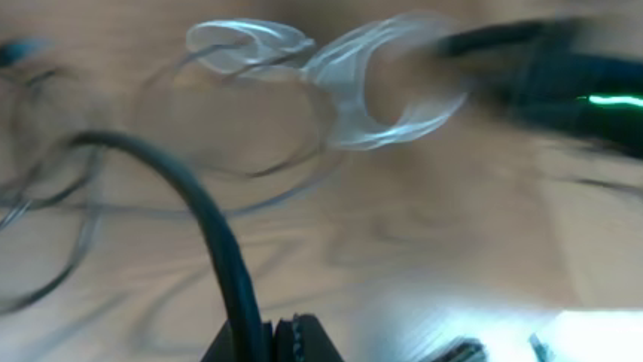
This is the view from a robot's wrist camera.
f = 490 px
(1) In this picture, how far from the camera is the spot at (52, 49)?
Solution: I'd say 40.0 cm.
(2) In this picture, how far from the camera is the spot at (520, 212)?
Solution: I'd say 87.9 cm.
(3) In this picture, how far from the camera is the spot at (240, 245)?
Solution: I'd say 49.0 cm.
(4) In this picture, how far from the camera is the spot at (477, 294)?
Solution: I'd say 74.5 cm.
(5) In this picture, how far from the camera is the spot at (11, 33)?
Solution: I'd say 38.0 cm.
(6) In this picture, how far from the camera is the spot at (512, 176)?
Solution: I'd say 89.0 cm.
